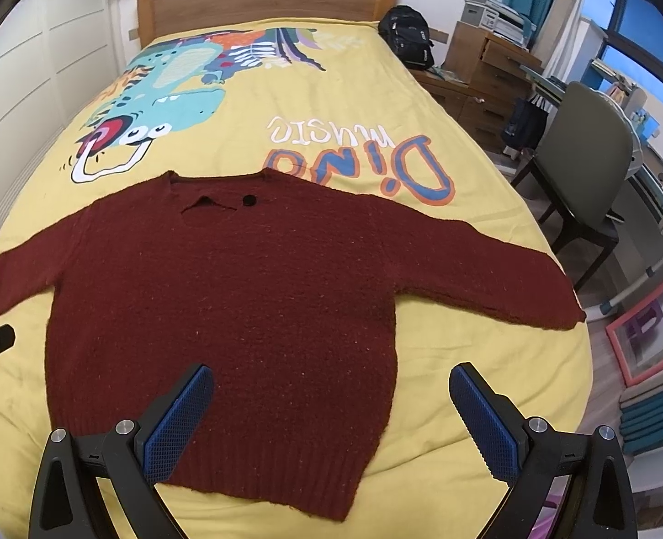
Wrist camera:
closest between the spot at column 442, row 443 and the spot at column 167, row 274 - The spot at column 442, row 443.
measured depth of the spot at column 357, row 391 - 0.274 metres.
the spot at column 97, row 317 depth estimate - 0.278 metres.
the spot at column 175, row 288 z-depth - 0.317 metres.
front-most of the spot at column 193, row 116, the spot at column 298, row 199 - The spot at column 298, row 199.
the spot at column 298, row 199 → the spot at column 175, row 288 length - 0.216 metres.
